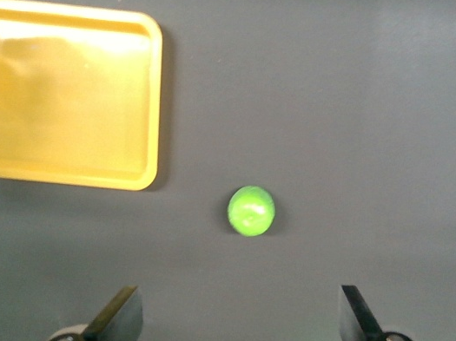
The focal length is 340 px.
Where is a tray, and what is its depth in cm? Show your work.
Pixel: (67, 114)
Edges: (57, 182), (73, 6)
Span in pixels = √((73 - 57)² + (182 - 6)²) = 177 px
True span ≈ 26.7 cm
Depth = focal length · true span / span in pixels = 340 · 26.7 / 177 = 51.3 cm
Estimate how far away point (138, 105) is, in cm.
53.5
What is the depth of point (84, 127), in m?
0.54
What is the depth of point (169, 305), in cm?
60.8
